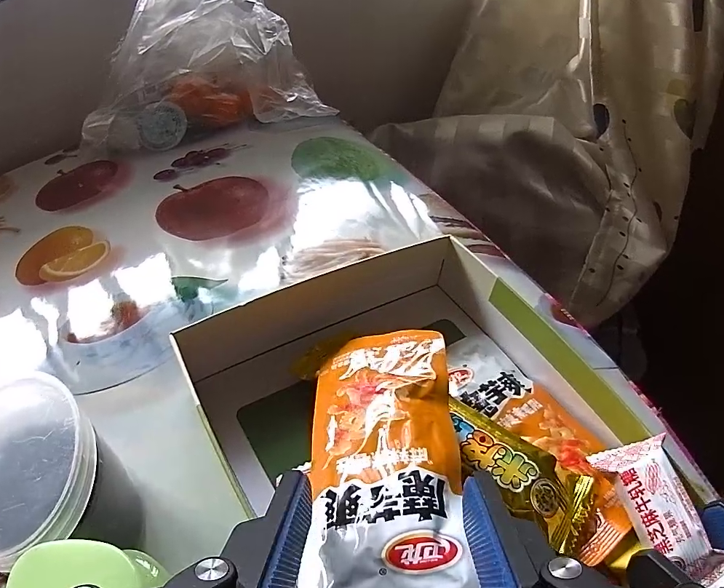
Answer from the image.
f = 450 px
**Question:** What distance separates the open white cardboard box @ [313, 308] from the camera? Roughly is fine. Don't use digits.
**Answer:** twenty-one centimetres

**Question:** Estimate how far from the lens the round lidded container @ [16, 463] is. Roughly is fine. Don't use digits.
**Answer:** ten centimetres

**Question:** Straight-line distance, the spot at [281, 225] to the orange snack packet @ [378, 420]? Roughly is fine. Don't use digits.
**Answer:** eighteen centimetres

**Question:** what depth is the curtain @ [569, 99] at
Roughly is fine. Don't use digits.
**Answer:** fifty-two centimetres

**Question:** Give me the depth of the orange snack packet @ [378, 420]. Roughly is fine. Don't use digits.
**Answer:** fifteen centimetres

